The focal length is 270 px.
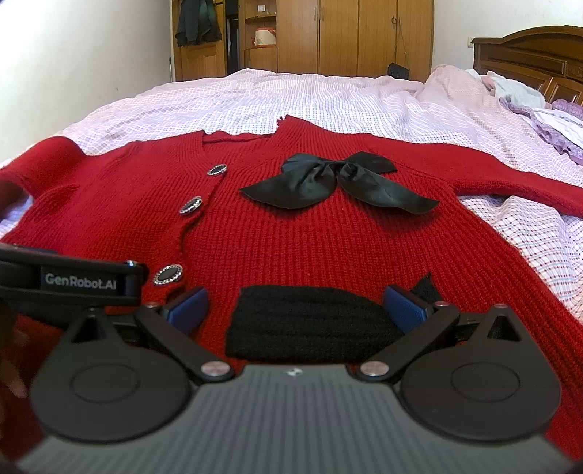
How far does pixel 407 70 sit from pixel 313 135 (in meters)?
2.464

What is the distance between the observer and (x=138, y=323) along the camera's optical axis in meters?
0.076

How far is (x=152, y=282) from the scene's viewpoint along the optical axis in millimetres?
146

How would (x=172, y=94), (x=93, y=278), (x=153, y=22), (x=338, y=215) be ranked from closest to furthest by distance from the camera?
(x=93, y=278) → (x=338, y=215) → (x=172, y=94) → (x=153, y=22)

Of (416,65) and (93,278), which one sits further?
(416,65)

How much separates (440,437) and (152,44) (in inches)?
127.80

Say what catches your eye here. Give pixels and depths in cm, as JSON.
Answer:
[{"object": "black satin bow", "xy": [310, 185], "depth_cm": 22.7}]

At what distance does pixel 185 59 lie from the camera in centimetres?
245.8

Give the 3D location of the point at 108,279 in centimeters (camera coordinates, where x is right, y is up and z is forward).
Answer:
(-7.8, -1.9, 9.6)

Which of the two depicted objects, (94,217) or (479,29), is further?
(479,29)

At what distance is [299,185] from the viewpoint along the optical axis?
226 millimetres

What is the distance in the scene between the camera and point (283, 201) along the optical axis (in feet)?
0.685

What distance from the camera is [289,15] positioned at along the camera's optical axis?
1882 millimetres

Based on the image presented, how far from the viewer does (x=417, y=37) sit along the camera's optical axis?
1.860 m

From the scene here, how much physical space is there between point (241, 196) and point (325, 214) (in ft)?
0.236

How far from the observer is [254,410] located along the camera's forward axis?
45 millimetres

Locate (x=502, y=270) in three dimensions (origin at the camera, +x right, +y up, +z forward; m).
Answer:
(0.124, -0.022, 0.124)

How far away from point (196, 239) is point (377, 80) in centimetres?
133.8
